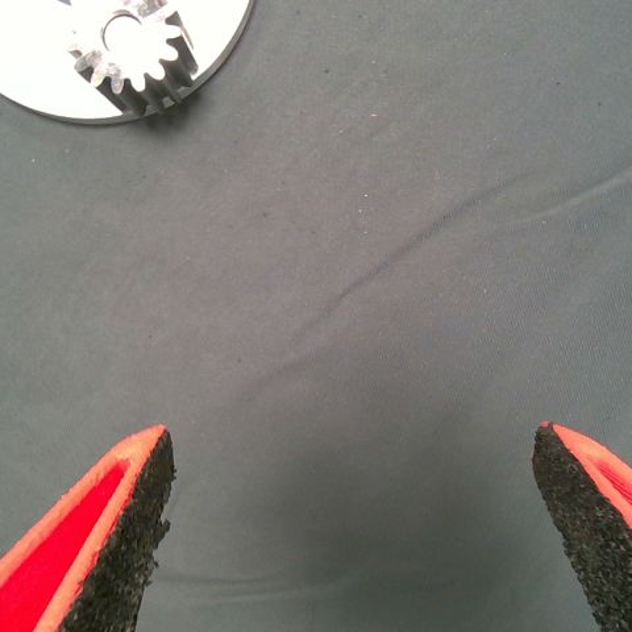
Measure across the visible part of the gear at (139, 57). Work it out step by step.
Physical size ≈ 4.2 cm
Edge pixels: (77, 57), (194, 57)
Size in the image = 194 − 77 = 117 px
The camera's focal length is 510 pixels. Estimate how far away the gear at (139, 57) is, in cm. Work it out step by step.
Depth = focal length × physical size ÷ size in the image = 510 × 4.2 ÷ 117 = 18.3 cm
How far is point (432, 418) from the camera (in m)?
0.221
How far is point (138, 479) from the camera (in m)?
0.081
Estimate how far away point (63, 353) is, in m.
0.219
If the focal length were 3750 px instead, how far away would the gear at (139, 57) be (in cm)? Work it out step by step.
Depth = focal length × physical size ÷ size in the image = 3750 × 4.2 ÷ 117 = 134.6 cm
